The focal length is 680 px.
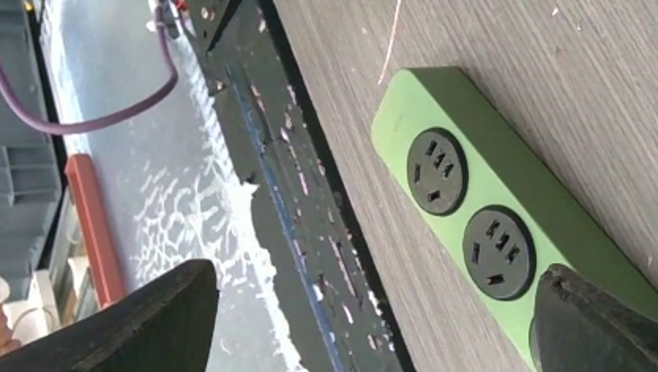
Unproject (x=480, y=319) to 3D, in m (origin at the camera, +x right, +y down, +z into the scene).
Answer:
(0.070, 0.061, 0.307)

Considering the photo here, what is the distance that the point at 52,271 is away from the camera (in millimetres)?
1082

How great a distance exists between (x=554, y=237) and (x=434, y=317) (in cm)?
11.6

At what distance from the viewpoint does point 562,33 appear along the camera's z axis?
25.3 centimetres

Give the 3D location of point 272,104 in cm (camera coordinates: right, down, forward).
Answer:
(-3.7, -5.4, 46.2)

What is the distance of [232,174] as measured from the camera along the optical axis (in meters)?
0.517

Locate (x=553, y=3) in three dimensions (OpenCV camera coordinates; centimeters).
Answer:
(8.6, -7.0, 25.5)

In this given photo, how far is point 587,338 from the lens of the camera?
0.108m

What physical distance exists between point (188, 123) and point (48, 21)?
551mm

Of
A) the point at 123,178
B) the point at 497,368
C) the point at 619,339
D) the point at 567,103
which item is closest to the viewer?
the point at 619,339

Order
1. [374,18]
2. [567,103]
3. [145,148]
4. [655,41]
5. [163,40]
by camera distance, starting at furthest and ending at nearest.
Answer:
1. [145,148]
2. [163,40]
3. [374,18]
4. [567,103]
5. [655,41]

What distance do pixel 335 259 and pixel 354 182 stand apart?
5.4cm

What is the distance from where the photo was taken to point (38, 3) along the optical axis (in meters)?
1.082

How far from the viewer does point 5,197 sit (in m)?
1.086

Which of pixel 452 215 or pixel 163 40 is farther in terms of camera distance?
pixel 163 40

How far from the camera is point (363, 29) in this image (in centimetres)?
36.2

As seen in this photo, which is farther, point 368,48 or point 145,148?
point 145,148

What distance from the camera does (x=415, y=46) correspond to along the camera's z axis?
327 millimetres

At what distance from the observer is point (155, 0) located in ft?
2.011

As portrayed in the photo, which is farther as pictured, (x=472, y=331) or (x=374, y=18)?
(x=374, y=18)

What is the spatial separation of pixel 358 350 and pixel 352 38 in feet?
0.587

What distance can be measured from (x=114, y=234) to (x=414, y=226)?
1.863 feet

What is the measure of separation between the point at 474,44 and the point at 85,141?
2.294 ft
